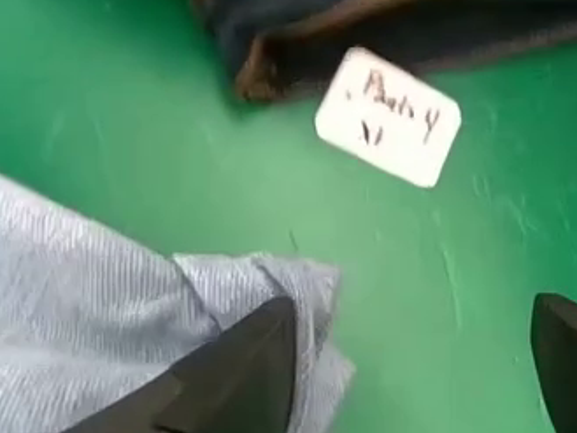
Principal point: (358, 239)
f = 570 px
Provide the 3D position vector of the white paper tag in the camera's frame, axes x forward, y left, z up, in centimeters. (21.0, -1.1, 4.5)
